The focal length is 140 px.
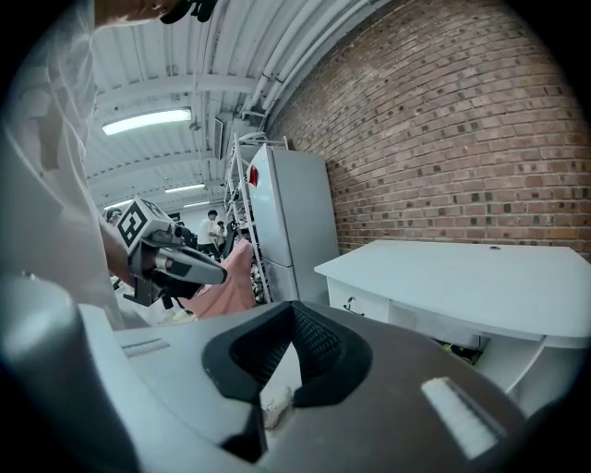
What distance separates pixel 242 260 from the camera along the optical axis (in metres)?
1.036

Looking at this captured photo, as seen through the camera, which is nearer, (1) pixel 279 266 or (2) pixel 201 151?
(1) pixel 279 266

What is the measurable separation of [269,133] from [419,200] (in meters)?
2.308

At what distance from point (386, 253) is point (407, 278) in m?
0.280

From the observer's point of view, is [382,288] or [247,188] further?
[247,188]

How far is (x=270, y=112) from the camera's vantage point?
1769 millimetres

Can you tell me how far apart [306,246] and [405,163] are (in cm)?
85.1

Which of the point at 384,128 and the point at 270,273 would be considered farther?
the point at 270,273

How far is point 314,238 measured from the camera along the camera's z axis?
3.483ft

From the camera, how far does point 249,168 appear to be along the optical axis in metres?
1.086

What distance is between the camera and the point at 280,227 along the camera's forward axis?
0.909m

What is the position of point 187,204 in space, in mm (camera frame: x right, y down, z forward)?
(-3503, -956, 3877)

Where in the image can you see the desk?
(462, 269)

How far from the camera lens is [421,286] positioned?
0.319 metres

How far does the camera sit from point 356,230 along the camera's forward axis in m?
1.081

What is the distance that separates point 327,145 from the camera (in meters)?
1.128

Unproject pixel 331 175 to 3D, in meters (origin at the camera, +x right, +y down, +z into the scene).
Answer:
(0.330, -0.527, 1.177)

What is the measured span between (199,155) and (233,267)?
3.016m
